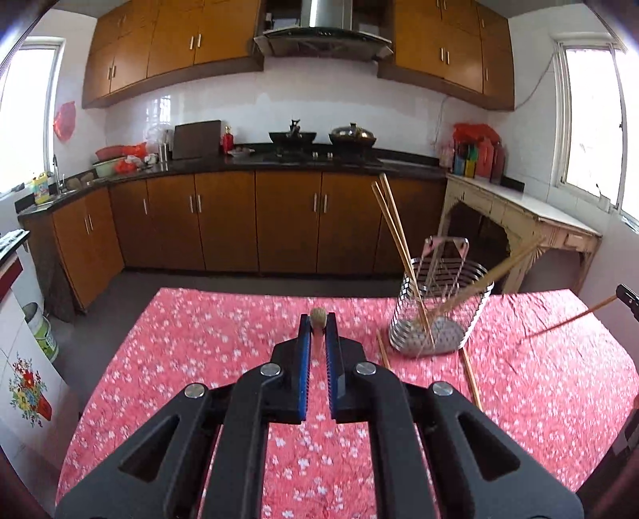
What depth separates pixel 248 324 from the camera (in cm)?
38.2

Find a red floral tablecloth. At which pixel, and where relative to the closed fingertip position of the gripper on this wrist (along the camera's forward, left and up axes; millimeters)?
(199,359), offset (174, 171, -109)

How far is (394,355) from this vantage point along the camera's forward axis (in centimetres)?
34.0

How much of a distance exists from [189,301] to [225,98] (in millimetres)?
1772

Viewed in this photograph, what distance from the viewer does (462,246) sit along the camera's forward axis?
13.16 inches

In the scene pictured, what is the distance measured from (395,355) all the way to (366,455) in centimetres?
16.6

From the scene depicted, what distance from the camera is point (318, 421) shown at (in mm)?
243

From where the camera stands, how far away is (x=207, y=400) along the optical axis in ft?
0.20

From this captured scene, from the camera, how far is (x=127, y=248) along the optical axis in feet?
4.73

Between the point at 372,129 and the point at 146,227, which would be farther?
the point at 372,129

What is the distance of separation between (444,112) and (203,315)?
7.193 feet

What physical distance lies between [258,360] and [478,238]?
4.969ft

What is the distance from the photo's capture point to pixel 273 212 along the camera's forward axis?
139.3 cm

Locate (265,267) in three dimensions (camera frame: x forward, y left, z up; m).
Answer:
(1.572, 0.345, -0.053)

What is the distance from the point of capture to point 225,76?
1.41 metres

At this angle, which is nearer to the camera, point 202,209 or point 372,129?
point 202,209

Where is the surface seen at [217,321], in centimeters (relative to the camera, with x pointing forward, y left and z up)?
(37.8, 16.8, -10.4)

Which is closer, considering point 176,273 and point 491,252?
point 491,252
